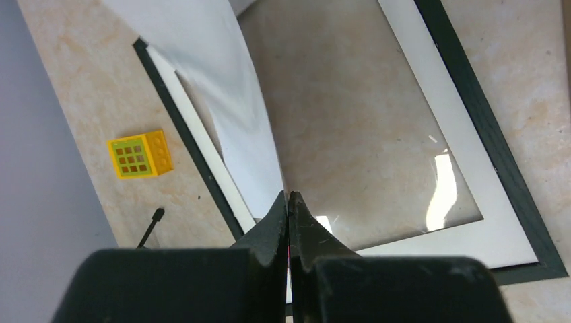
**Question:** the depth at the small yellow gridded block? I need it in millimetres. A rough figure will do. Answer in JSON.
**Answer:** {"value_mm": 421}

**Question:** The small yellow gridded block — how wide is it in reality? I need it in millimetres. A rough figure will do. Answer in JSON.
**Answer:** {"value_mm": 61}

